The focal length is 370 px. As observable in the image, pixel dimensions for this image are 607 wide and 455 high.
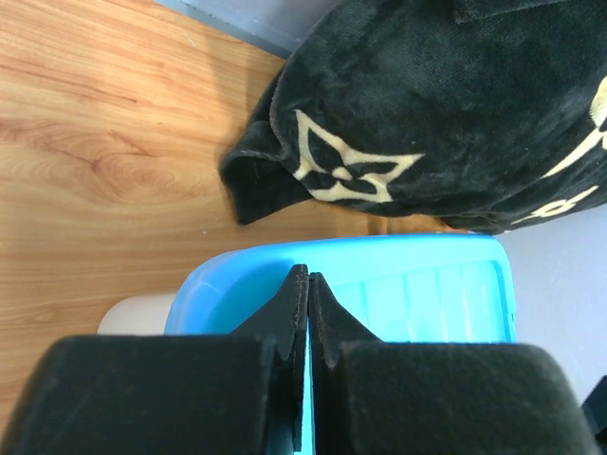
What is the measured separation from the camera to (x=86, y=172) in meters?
0.269

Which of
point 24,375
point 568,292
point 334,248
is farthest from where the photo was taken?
point 568,292

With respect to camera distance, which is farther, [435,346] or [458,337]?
[458,337]

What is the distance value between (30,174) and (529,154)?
0.399 meters

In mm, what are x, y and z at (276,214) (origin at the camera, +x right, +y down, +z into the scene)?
(-35, -17, 394)

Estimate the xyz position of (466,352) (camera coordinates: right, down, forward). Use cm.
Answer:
(1.4, 1.1, 3.3)

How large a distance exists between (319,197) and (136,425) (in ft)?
1.246

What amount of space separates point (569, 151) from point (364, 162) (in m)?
0.185

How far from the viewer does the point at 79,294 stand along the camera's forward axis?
25.7 cm

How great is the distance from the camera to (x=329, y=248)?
0.173 meters

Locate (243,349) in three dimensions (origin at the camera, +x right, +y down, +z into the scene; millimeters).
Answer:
(-6, 11, 34)

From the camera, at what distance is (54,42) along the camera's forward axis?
26.4 cm

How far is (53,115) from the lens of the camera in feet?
0.847

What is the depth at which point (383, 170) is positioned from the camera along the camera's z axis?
1.173 ft

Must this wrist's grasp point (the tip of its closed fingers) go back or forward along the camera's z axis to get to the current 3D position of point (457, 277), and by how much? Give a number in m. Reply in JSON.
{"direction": "forward", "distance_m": 0.118}

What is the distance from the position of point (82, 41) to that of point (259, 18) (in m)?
0.181

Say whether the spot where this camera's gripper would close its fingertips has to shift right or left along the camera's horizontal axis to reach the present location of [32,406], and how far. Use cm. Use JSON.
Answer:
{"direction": "left", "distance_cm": 2.2}

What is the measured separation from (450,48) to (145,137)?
24.6 cm

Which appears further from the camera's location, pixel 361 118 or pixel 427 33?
pixel 361 118

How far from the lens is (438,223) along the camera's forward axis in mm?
661

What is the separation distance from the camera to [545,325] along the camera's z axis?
2.385ft

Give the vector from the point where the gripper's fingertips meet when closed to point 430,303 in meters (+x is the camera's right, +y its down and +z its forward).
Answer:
(0.077, 0.028, 0.085)

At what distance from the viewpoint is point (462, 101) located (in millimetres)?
286

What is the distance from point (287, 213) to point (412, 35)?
0.210 metres

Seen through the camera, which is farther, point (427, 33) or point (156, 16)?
point (156, 16)

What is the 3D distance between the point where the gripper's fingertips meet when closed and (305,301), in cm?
4.3

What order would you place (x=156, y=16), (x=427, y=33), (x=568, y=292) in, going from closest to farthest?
(x=427, y=33), (x=156, y=16), (x=568, y=292)
